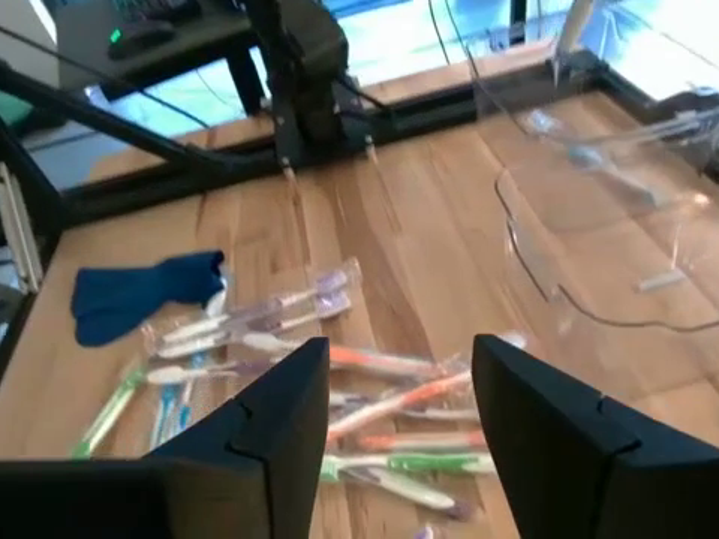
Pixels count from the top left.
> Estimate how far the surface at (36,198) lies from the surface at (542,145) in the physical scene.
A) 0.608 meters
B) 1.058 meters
A
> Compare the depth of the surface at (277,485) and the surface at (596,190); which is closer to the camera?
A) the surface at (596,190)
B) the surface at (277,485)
B
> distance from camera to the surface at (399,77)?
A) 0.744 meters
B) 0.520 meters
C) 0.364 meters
A
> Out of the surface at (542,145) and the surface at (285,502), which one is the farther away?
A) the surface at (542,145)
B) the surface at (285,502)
A
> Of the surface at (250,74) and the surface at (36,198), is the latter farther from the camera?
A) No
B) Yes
A
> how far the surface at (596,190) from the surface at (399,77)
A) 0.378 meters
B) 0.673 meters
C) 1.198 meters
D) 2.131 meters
A
